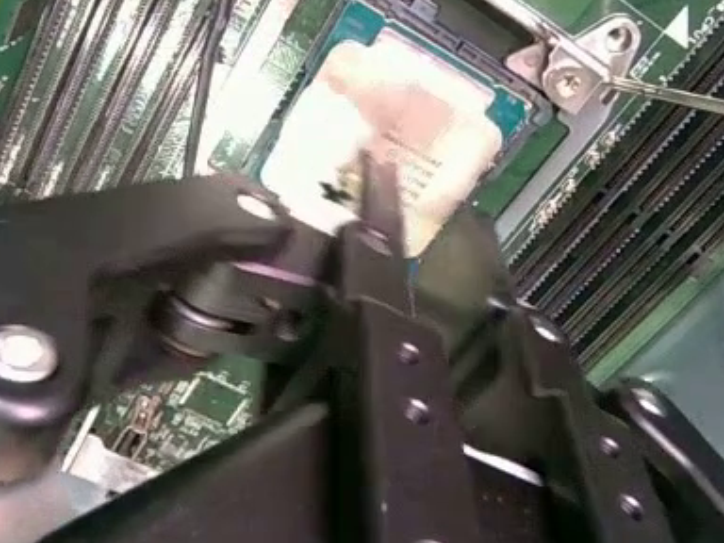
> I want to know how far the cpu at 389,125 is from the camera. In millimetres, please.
160 mm
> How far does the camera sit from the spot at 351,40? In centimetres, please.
15.1 cm
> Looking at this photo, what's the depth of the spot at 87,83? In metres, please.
0.161 m
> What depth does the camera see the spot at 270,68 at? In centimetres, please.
16.1 cm
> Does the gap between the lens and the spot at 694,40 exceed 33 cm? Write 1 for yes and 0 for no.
0
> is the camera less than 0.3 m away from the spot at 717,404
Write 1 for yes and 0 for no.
1
